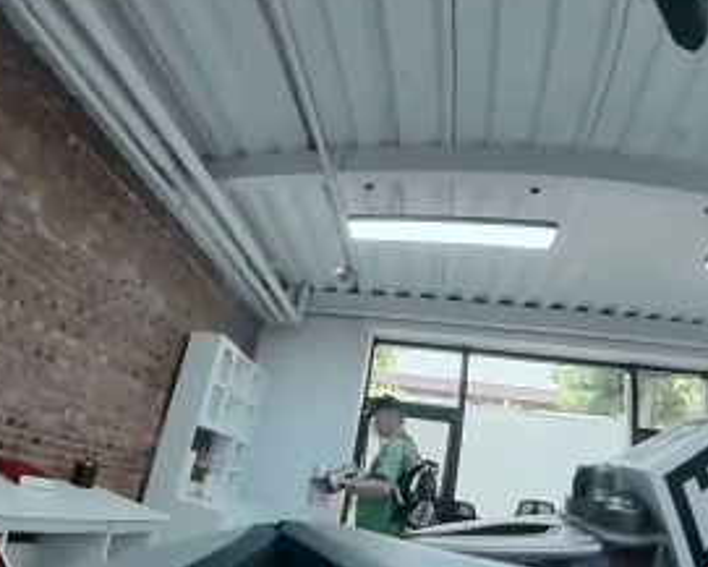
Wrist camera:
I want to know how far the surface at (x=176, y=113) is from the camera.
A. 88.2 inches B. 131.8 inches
A

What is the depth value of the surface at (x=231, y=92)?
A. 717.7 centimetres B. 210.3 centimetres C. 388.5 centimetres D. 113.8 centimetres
B

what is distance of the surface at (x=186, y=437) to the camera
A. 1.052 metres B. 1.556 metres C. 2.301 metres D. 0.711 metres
C

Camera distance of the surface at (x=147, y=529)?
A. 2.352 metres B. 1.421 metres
B

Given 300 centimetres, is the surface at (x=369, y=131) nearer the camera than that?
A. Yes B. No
A

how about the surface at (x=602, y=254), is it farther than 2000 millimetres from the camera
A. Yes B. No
A

